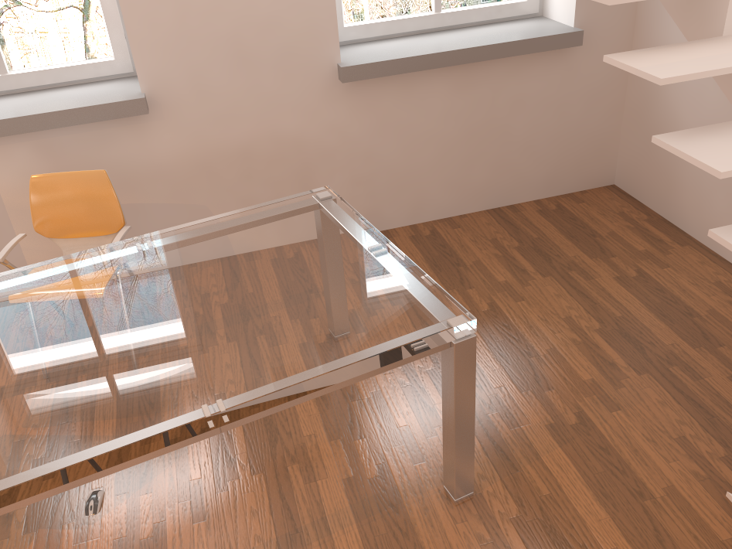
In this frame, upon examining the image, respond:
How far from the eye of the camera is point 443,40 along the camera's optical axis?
369 cm

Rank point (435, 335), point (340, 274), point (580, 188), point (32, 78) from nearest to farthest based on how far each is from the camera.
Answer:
point (435, 335) → point (340, 274) → point (32, 78) → point (580, 188)

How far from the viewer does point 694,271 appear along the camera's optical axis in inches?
135

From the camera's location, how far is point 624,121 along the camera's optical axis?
4089 mm

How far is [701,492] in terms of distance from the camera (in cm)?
232

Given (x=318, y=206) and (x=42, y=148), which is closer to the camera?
(x=318, y=206)

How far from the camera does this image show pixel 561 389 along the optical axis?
279 cm

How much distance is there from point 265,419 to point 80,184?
50.8 inches

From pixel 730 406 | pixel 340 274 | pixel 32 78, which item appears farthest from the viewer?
pixel 32 78

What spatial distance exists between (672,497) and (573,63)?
8.03 ft

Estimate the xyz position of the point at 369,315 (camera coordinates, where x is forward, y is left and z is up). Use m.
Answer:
(2.02, -0.01, -0.12)

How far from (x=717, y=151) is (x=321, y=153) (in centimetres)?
214

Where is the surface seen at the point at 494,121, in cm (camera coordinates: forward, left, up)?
(387, -72, 86)

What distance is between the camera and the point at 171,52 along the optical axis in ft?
10.6

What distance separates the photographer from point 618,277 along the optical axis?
3440 mm

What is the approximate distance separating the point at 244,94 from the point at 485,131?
137cm

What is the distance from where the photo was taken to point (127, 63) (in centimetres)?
349

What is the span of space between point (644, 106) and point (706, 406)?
192cm

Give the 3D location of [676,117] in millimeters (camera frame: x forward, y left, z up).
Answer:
(3641, -1640, 827)

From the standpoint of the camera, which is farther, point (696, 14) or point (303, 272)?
point (696, 14)

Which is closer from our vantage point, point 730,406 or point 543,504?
point 543,504

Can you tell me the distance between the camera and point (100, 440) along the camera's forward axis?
5.45ft

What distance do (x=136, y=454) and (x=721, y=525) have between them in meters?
1.81
